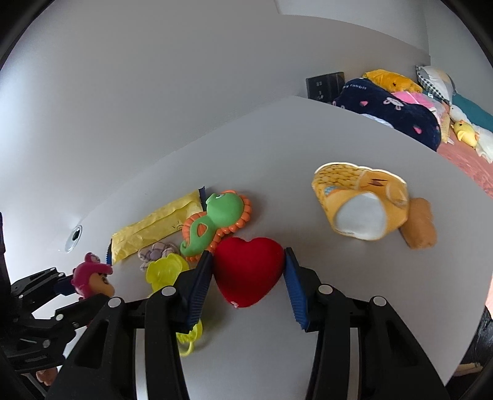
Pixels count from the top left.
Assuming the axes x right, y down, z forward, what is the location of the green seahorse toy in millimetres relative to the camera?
(-16, 3, 161)

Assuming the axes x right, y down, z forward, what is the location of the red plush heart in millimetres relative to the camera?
(0, 34, 102)

